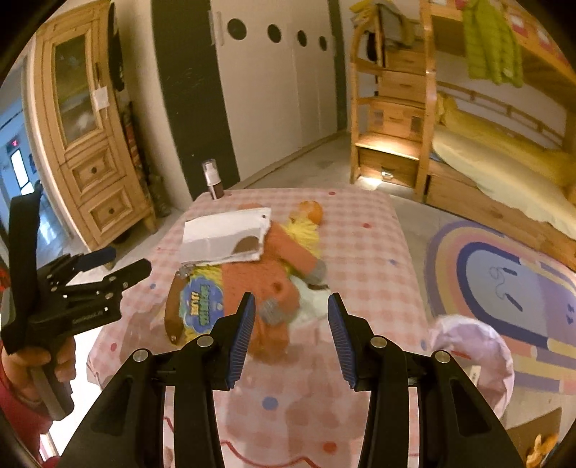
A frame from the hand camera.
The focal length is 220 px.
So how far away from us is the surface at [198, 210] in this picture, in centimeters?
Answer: 47.3
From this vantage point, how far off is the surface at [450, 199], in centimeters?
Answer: 102.5
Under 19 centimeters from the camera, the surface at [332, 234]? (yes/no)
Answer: no
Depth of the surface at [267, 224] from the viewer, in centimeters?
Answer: 23.9
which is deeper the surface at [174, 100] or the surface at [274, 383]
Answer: surface at [174, 100]
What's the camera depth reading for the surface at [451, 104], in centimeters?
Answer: 132.0
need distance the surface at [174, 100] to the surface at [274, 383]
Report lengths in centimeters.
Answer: 120.0
